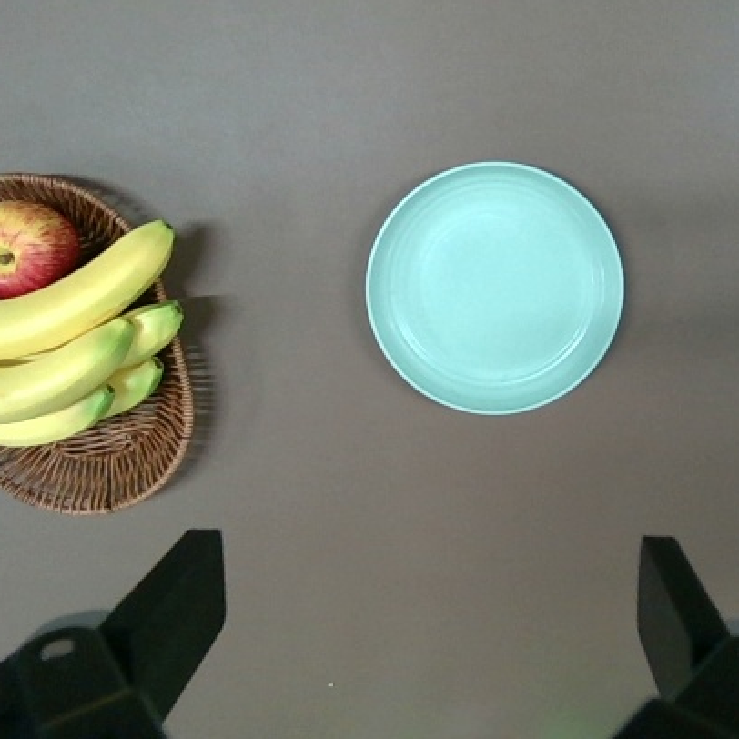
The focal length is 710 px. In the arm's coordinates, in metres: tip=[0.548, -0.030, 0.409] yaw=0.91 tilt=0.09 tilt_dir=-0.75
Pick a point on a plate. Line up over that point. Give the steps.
Plate: pixel (494, 288)
Going straight down, the gripper lands at: (468, 297)
Gap right in the picture ≈ 0.021 m
Gap up in the picture ≈ 0.007 m
Picture right, in the arm's axes = (cos(yaw), sin(yaw)) = (cos(0.91), sin(0.91)) = (0.614, 0.790)
Picture up, in the arm's axes = (-sin(yaw), cos(yaw)) = (-0.790, 0.614)
Move = gap right × picture right + gap up × picture up = 0.021 × (0.614, 0.790) + 0.007 × (-0.790, 0.614) = (0.007, 0.021) m
Goal = tip + move = (0.548, -0.030) + (0.007, 0.021) = (0.555, -0.009) m
Distance to move = √(0.007² + 0.021²) = 0.022 m
Already lined up (within 0.02 m)? 0.022 ≥ 0.02, so no
